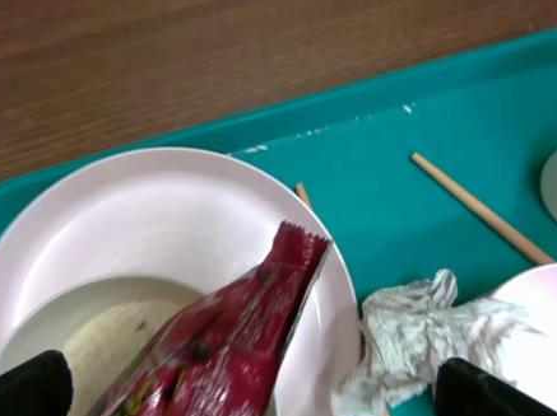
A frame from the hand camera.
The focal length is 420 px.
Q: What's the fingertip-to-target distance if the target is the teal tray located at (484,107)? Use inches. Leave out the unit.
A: 9.4
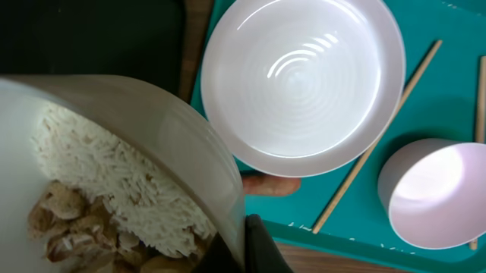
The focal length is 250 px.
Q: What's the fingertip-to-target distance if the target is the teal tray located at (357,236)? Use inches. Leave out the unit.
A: 10.8
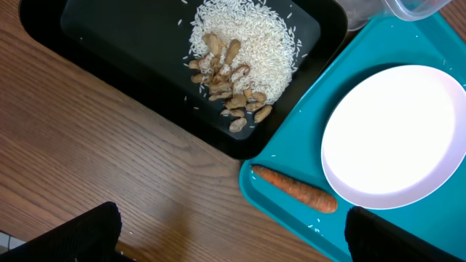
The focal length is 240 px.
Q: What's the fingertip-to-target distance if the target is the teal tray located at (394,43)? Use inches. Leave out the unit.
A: 11.5
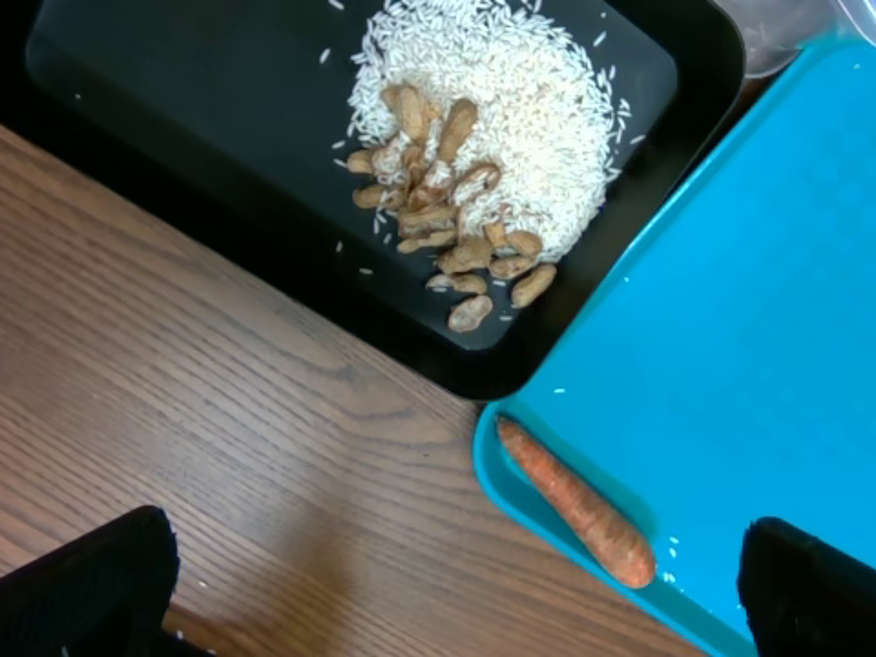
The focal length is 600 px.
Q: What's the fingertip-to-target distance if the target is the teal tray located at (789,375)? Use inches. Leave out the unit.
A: 11.0
